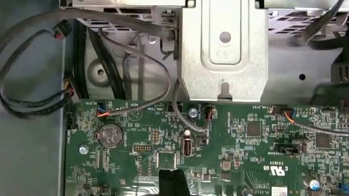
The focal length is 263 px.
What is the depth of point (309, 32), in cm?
16.3
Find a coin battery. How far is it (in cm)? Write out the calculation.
Pixel: (111, 134)
Edges: (110, 123), (110, 148)
Size in pixels = 148 - 123 = 25 px
Actual size ~ 2.1 cm
Depth = focal length * actual size / size in pixels = 263 * 2.1 / 25 = 22.1 cm
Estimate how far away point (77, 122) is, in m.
0.229
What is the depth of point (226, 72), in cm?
14.4
